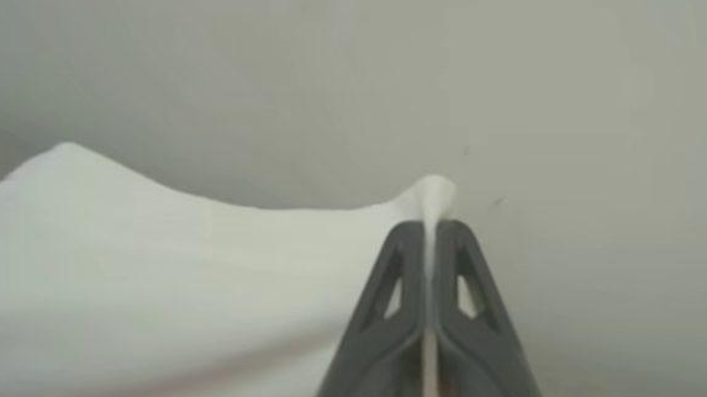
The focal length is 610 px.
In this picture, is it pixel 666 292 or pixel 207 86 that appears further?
pixel 207 86

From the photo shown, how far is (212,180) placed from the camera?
56.1cm

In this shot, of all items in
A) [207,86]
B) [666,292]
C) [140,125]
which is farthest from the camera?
[140,125]

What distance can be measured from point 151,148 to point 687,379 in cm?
49.3

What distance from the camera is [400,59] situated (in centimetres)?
41.6

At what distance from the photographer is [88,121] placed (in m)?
0.60

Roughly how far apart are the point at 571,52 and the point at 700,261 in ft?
0.56

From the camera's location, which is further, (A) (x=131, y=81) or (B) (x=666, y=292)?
(A) (x=131, y=81)

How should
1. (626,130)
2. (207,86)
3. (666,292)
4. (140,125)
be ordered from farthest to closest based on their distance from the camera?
(140,125) → (207,86) → (666,292) → (626,130)

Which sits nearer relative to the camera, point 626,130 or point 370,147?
point 626,130

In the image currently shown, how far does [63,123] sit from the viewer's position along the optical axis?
24.19 inches

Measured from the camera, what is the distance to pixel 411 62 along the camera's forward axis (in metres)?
0.41

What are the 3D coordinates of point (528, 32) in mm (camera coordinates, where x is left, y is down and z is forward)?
(-109, -104, 365)

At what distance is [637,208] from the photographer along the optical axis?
389 mm

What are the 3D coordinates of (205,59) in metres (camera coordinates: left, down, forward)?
(0.115, -0.109, 0.495)

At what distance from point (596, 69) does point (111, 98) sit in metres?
0.42

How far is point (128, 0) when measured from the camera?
1.645ft

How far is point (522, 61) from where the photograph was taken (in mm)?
376

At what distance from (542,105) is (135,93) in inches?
13.84

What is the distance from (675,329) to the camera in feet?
1.39

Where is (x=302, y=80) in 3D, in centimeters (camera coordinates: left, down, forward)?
(3.7, -8.8, 46.3)

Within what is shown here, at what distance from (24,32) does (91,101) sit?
8.4cm

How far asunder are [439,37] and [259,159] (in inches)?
7.85
